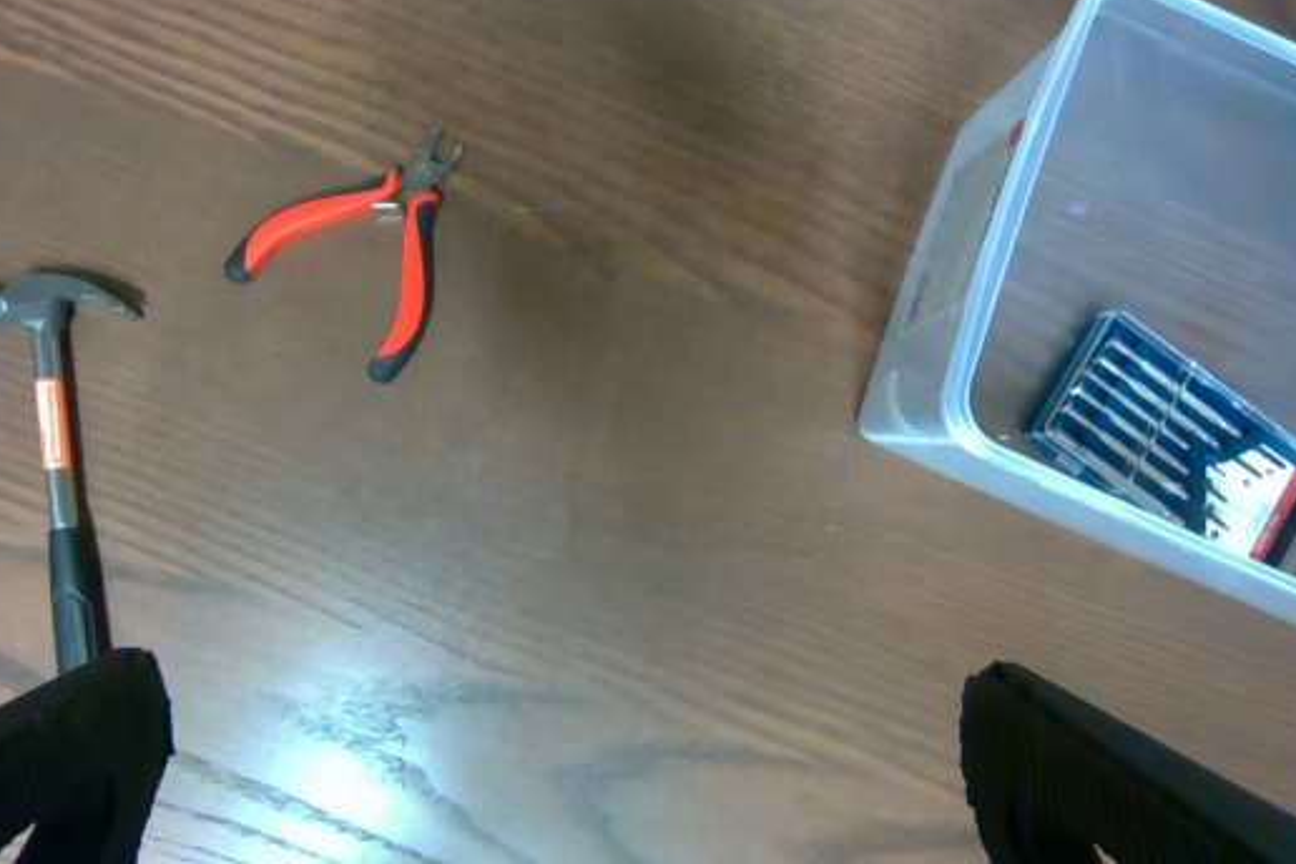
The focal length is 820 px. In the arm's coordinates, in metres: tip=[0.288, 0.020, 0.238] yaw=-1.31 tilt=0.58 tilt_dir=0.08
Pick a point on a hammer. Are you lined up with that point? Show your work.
Hammer: pixel (36, 300)
Where the gripper would land: (493, 563)
Error right in the picture ≈ -0.185 m
Error up in the picture ≈ 0.103 m
Picture right, in the arm's axes = (cos(yaw), sin(yaw)) = (cos(-1.31), sin(-1.31)) = (0.258, -0.966)
Picture up, in the arm's axes = (-sin(yaw), cos(yaw)) = (0.966, 0.258)
Move = error right × picture right + error up × picture up = -0.185 × (0.258, -0.966) + 0.103 × (0.966, 0.258) = (0.052, 0.205) m
New position = tip + move = (0.288, 0.020) + (0.052, 0.205) = (0.340, 0.225) m
Distance to move = √(0.052² + 0.205²) = 0.211 m
Lined up (within 0.02 m)? 0.211 ≥ 0.02, so no
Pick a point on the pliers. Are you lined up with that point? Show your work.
Pliers: pixel (408, 187)
Where the gripper would land: (493, 563)
Error right in the picture ≈ -0.039 m
Error up in the picture ≈ 0.160 m
Picture right, in the arm's axes = (cos(yaw), sin(yaw)) = (cos(-1.31), sin(-1.31)) = (0.258, -0.966)
Picture up, in the arm's axes = (-sin(yaw), cos(yaw)) = (0.966, 0.258)
Move = error right × picture right + error up × picture up = -0.039 × (0.258, -0.966) + 0.160 × (0.966, 0.258) = (0.144, 0.079) m
New position = tip + move = (0.288, 0.020) + (0.144, 0.079) = (0.432, 0.099) m
Distance to move = √(0.144² + 0.079²) = 0.164 m
Lined up (within 0.02 m)? 0.164 ≥ 0.02, so no
